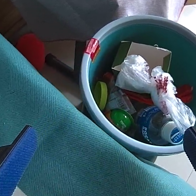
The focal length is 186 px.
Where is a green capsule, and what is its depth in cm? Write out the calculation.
Location: (122, 119)
Edge pixels: (112, 109), (130, 127)
Size in the image = √((130 − 112)² + (127 − 109)²) = 25 px
Physical size ≈ 4.4 cm
Depth = focal length × physical size / size in the image = 186 × 4.4 / 25 = 32.7 cm
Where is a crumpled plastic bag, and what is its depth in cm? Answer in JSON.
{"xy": [154, 87], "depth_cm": 26.5}
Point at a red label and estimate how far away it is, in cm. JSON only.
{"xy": [92, 48], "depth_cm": 27.5}
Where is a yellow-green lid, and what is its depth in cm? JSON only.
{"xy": [101, 93], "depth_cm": 31.6}
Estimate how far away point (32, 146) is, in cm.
10.3
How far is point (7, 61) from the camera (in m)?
0.195
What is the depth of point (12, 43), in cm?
62.1
